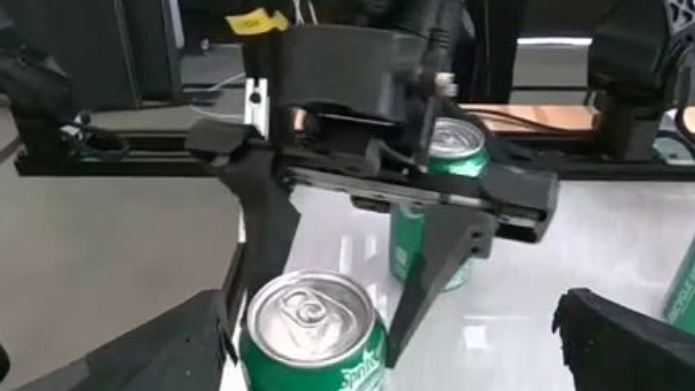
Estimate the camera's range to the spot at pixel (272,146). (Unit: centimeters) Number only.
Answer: 26.1
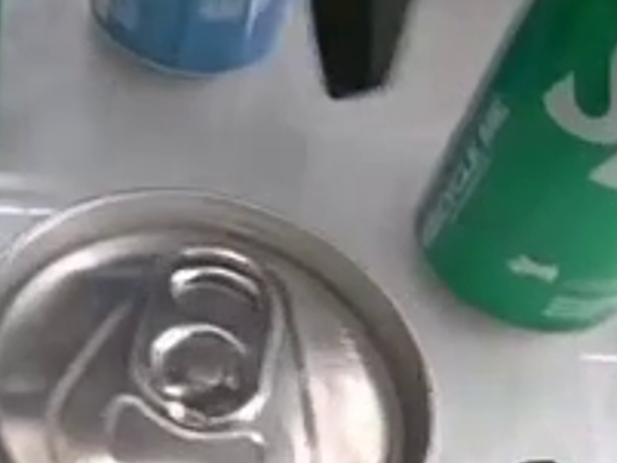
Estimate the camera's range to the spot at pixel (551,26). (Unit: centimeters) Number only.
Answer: 24.7
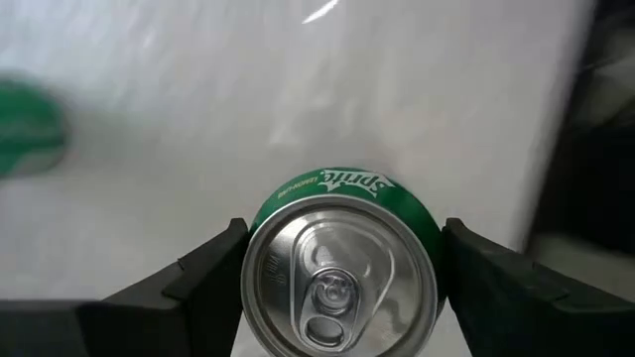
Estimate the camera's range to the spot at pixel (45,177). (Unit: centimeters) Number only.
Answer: 21.3
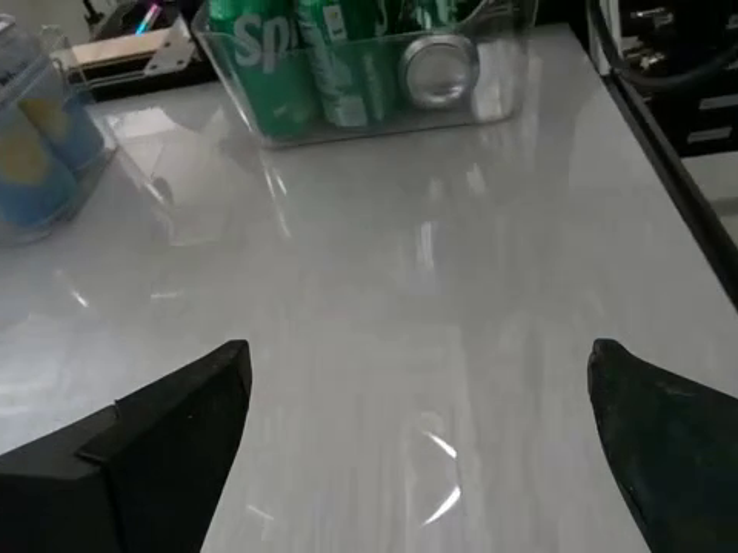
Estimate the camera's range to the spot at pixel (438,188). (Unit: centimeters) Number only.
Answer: 36.4
